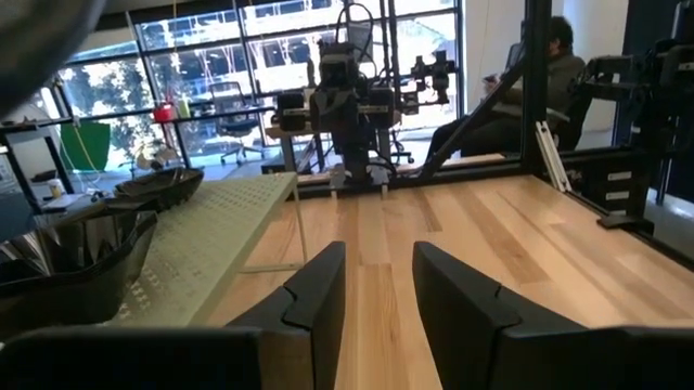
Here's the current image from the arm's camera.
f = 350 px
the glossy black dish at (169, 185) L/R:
left
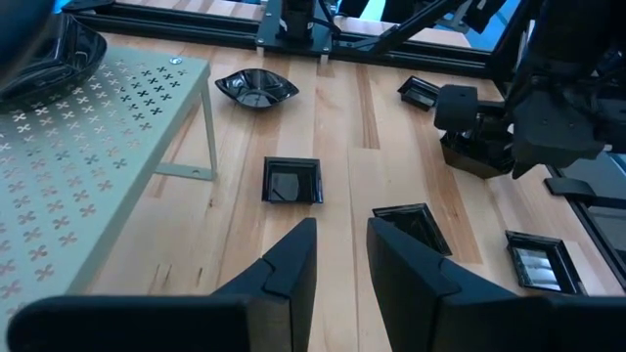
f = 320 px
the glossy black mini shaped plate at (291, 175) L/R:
left
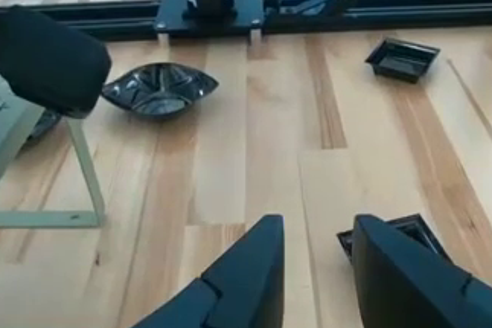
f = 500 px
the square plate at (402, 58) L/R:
right
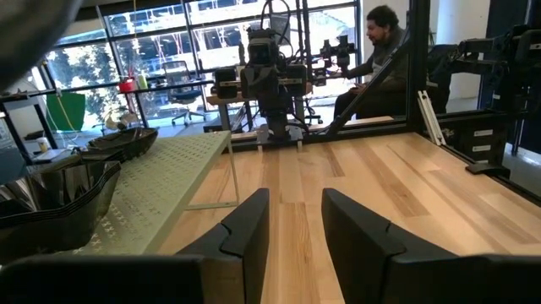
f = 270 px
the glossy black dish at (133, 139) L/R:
left
